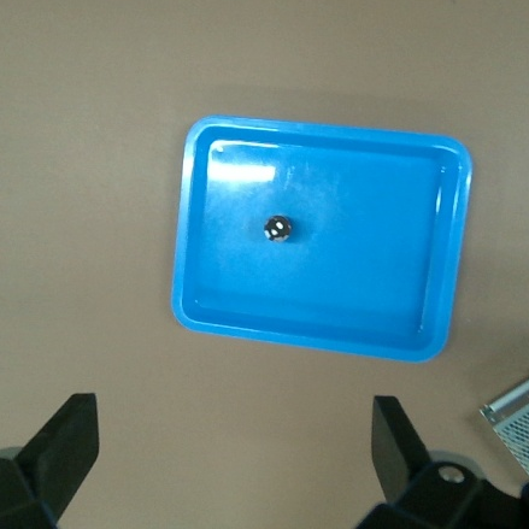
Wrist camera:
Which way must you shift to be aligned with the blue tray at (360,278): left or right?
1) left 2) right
2
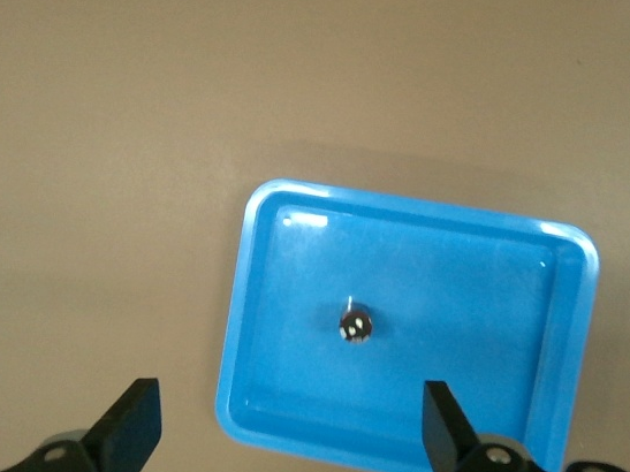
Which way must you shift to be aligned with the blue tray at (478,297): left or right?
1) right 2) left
1
